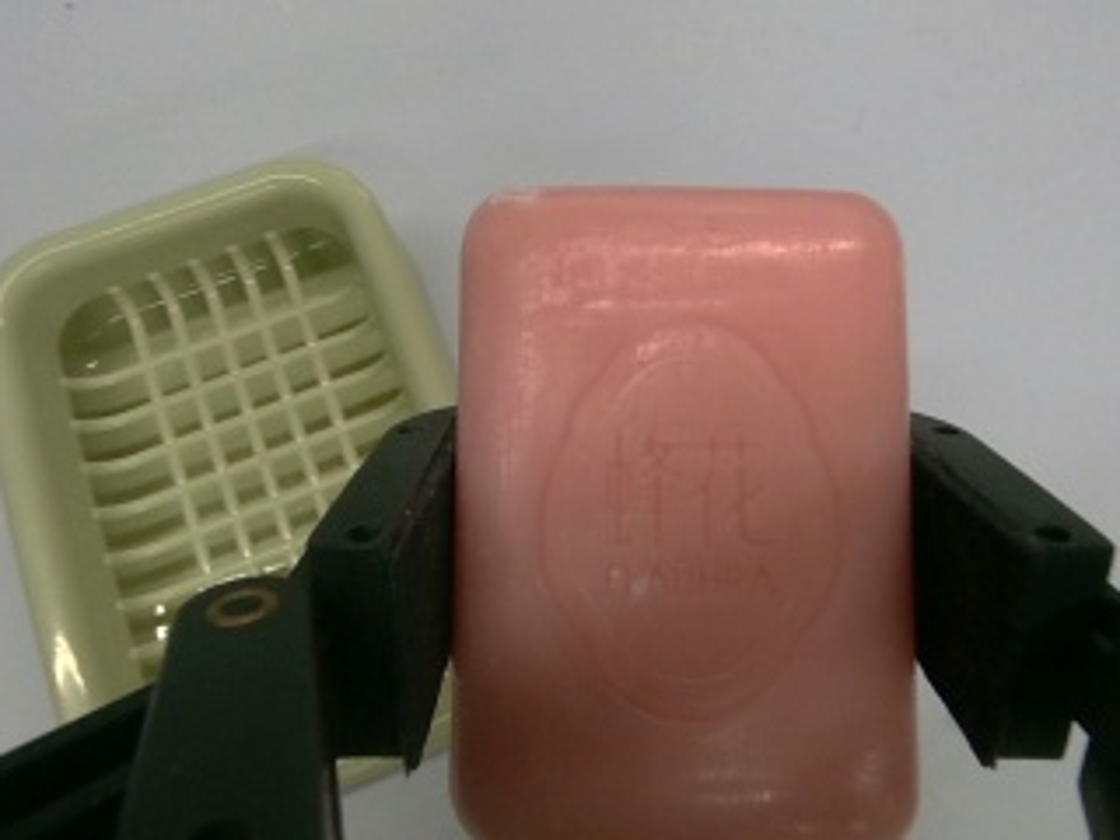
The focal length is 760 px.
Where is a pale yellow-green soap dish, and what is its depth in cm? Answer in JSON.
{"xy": [208, 341], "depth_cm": 16.3}
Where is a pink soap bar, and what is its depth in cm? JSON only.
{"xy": [684, 586], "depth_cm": 7.9}
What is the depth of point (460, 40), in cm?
19.7
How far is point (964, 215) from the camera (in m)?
0.190
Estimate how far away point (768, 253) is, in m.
0.081
